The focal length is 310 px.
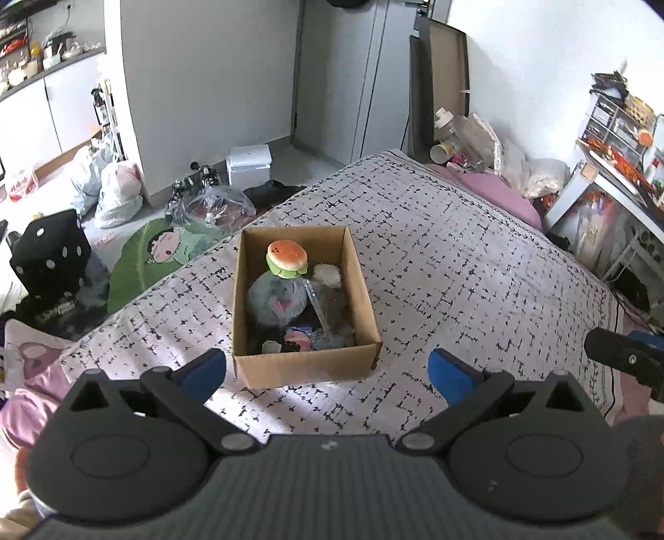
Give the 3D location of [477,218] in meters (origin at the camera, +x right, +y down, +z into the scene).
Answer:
(0.326, -0.129, 0.612)

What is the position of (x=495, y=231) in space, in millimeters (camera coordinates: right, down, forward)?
(361, -99, 594)

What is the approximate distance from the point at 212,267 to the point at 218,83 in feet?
3.611

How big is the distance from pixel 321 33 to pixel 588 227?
1.395 meters

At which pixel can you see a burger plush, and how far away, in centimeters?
[286,258], 36.8 centimeters

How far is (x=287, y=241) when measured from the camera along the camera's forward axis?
390 millimetres

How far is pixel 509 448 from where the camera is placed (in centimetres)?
5.1

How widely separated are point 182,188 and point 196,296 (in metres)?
0.927

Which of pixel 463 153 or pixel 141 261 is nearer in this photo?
pixel 463 153

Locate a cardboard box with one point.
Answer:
(305,367)

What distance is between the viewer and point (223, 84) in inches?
44.44

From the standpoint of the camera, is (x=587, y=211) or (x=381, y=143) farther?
(x=381, y=143)

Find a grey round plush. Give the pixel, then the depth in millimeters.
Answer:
[275, 299], 375 millimeters

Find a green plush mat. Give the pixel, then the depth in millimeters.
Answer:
[157, 253], 1052 millimeters

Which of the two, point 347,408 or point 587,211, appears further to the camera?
point 587,211

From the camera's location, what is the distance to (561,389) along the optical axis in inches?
2.83

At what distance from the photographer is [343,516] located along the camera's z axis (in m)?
0.040

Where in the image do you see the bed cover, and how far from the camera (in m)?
(456,270), 0.512 m

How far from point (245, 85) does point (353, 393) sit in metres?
1.421

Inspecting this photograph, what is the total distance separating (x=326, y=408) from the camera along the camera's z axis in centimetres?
34.7

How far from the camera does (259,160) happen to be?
1.294 metres

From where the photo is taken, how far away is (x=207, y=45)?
93.3 cm

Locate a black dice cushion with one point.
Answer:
(52,253)
